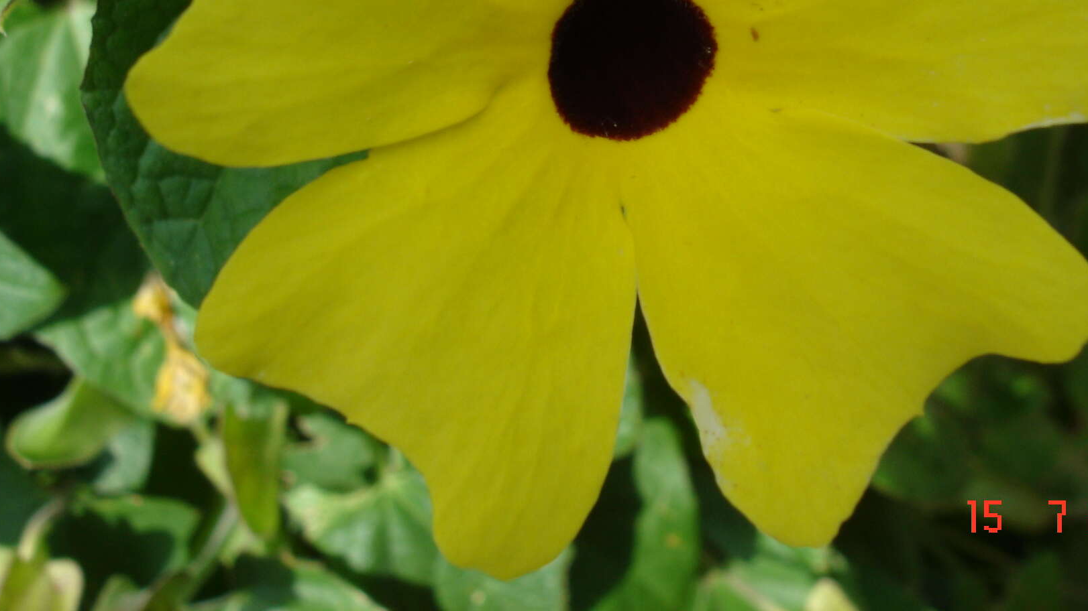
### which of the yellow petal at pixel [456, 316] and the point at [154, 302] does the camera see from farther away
My answer is the point at [154, 302].

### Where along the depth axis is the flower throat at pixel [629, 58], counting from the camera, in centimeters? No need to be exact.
7 cm.

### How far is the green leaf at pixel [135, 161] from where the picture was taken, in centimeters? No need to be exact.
7 cm, roughly.

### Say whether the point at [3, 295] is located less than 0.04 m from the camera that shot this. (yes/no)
No

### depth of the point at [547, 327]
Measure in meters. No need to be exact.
Somewhere near 0.06 m.

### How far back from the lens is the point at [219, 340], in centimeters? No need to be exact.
Its depth is about 6 cm.

